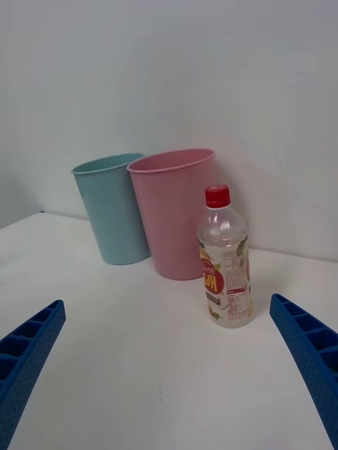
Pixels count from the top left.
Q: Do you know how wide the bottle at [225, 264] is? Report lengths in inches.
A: 2.5 in
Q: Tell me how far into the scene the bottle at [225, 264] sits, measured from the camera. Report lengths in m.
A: 0.360 m
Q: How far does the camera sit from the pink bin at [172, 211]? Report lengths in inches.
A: 18.7 in
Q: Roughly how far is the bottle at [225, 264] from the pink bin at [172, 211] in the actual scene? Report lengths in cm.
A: 15.1 cm
